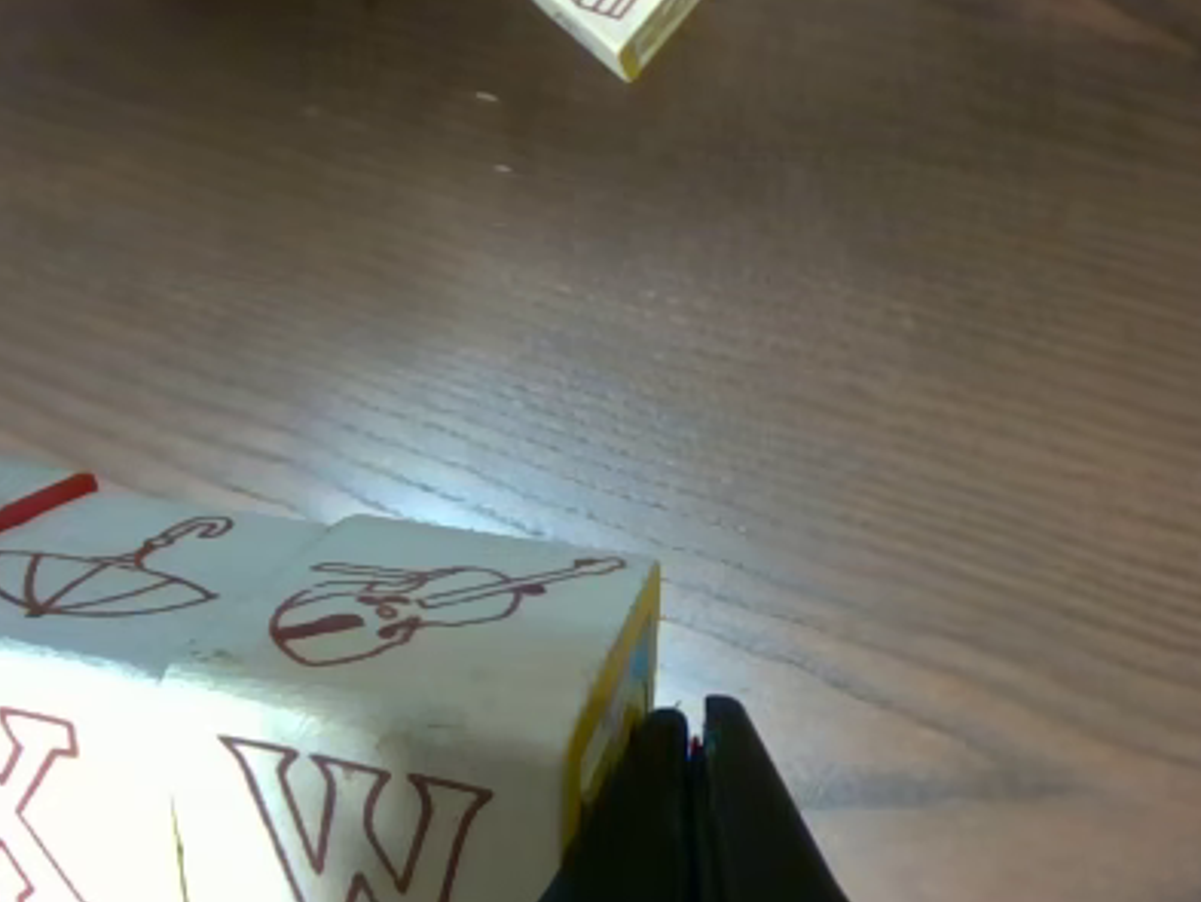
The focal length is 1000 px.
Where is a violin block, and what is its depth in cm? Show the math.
Position in the image: (411, 692)
Edge pixels: (178, 749), (621, 749)
Size in the image = 621 - 178 = 443 px
Real size ≈ 3.5 cm
Distance = focal length * real size / size in the image = 1000 * 3.5 / 443 = 7.9 cm
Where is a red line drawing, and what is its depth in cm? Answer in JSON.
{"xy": [71, 585], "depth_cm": 9.0}
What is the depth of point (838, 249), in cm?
24.2
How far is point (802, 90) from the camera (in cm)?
23.8
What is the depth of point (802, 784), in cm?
25.7
